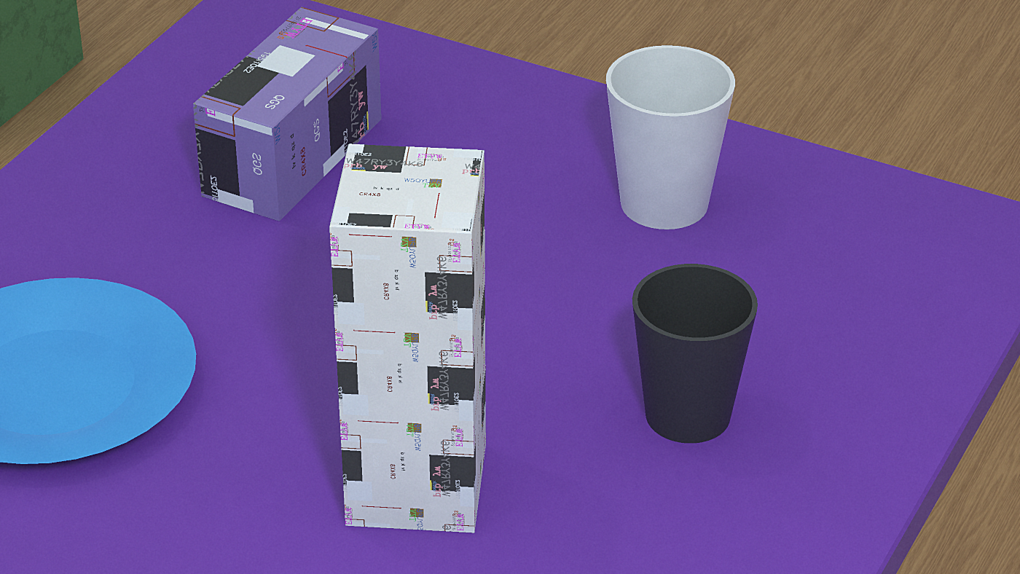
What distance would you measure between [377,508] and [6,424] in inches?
9.12

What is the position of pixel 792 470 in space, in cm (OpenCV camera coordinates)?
(15.9, 10.3, 138.6)

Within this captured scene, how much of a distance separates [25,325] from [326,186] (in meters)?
0.230

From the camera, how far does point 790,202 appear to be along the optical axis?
5.213 ft

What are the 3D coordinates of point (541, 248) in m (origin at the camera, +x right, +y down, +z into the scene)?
(0.020, -0.025, 1.550)

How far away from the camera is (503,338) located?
1.478m

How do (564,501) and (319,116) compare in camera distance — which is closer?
(564,501)

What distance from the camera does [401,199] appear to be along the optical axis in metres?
1.239

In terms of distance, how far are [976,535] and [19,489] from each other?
46.59 inches

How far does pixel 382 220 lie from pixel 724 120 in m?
0.366

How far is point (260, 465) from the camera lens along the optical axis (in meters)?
1.388

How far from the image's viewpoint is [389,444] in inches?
51.53

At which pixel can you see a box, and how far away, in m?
[288, 113], 1.539 m

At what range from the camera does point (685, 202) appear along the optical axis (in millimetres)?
1551

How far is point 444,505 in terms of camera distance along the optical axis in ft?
4.372

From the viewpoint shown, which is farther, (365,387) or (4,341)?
(4,341)

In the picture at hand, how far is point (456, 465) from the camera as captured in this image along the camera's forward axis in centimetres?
131.4

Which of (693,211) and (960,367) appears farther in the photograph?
(693,211)
